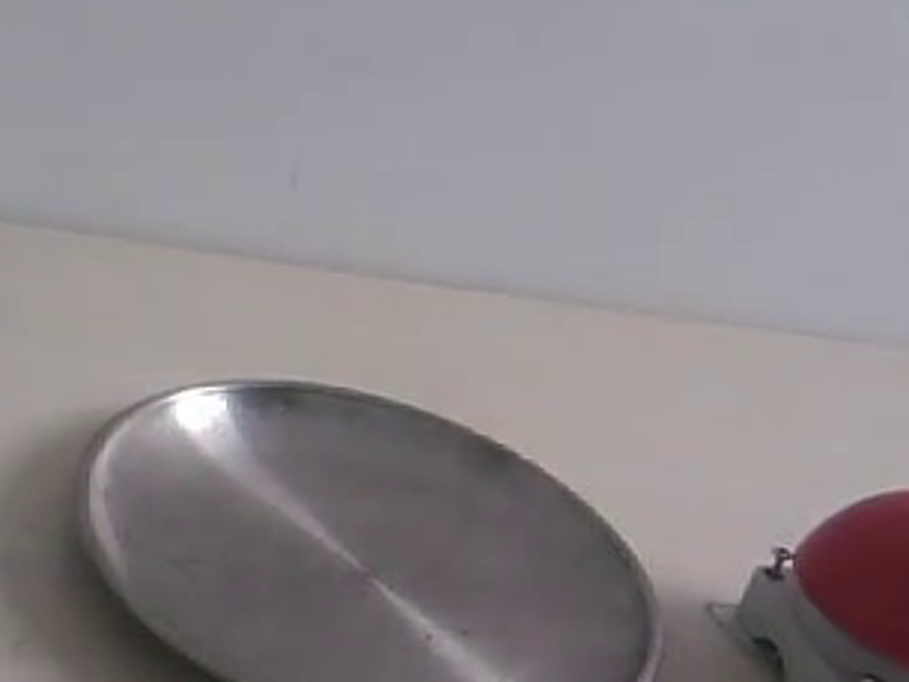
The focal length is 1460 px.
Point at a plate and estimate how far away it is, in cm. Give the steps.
Pixel: (335, 549)
Edge pixels: (86, 472), (658, 662)
Size in pixels = sqrt((658 - 86)^2 + (662 - 472)^2) = 603 px
Physical size: about 19.7 cm
Distance = focal length * physical size / size in pixels = 1460 * 19.7 / 603 = 47.7 cm
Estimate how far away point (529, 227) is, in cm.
74.7
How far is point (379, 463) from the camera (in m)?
0.554
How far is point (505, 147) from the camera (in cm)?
71.7
